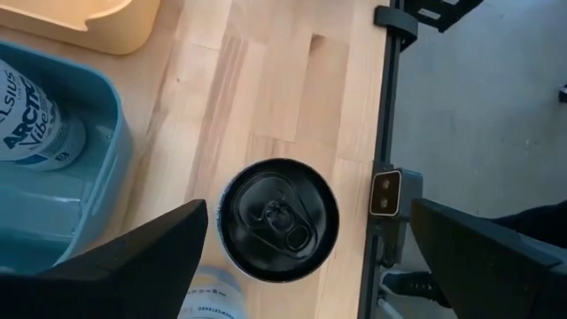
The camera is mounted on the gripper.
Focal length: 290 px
end effector lateral offset to the black-topped can seen at [278, 209] = 1.3 cm left
gripper advance to level with the black-topped can seen at [278, 209] = 1.7 cm
